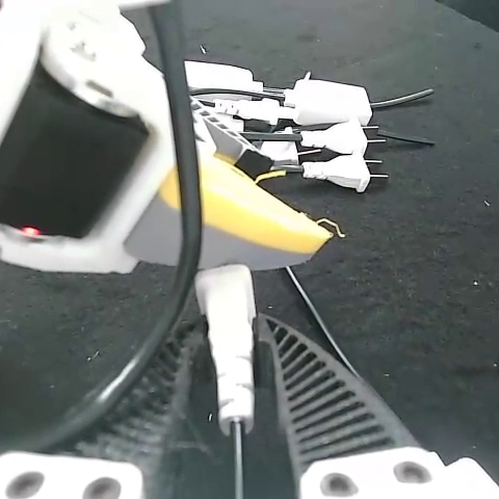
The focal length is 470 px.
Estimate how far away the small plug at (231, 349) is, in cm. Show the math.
True size ≈ 3.9 cm
Endpoints: (221, 266), (241, 421)
Size in the image = sqrt((241 - 221)^2 + (421 - 266)^2) = 156 px
Distance = focal length * true size / size in the image = 470 * 3.9 / 156 = 11.8 cm
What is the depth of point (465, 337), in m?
0.221
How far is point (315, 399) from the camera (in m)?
0.092
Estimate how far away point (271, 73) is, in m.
0.342
